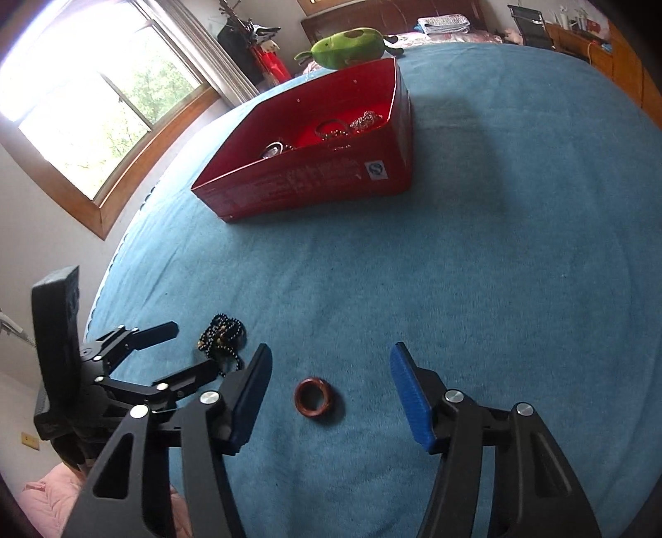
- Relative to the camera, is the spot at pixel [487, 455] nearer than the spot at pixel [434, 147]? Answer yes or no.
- yes
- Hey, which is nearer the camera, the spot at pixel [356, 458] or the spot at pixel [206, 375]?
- the spot at pixel [356, 458]
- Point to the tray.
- [310, 174]
